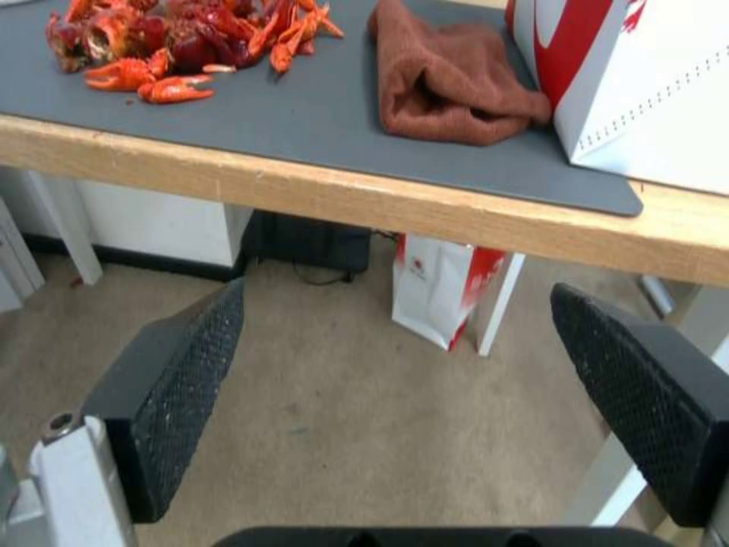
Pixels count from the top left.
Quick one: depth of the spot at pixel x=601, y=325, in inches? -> 3.9 in
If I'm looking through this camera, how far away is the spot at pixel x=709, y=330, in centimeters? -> 38.1 cm
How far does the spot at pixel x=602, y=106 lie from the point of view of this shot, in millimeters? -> 237 mm
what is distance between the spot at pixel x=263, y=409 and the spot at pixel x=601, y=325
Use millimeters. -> 1021 mm
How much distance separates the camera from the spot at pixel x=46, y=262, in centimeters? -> 124.5 cm
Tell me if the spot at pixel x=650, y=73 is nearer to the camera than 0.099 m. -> No
